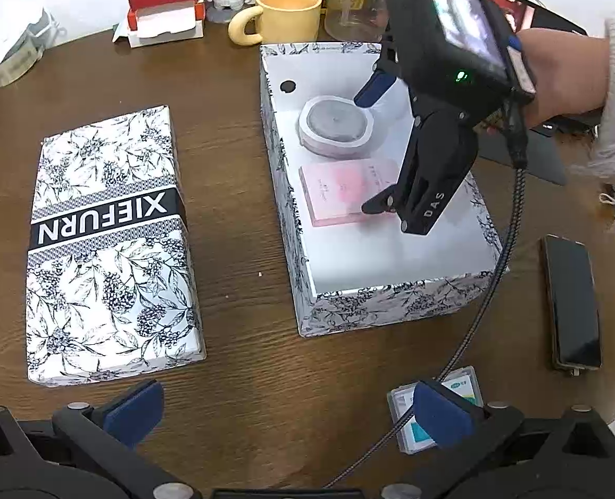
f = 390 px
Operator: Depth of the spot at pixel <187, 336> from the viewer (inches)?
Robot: 11.1 inches
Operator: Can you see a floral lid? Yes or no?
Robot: yes
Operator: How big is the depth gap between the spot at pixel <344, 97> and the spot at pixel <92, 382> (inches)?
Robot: 6.8 inches
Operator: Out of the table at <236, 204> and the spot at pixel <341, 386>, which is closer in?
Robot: the spot at pixel <341, 386>
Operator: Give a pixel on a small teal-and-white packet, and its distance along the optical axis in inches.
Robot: <465, 383>, 11.8 inches
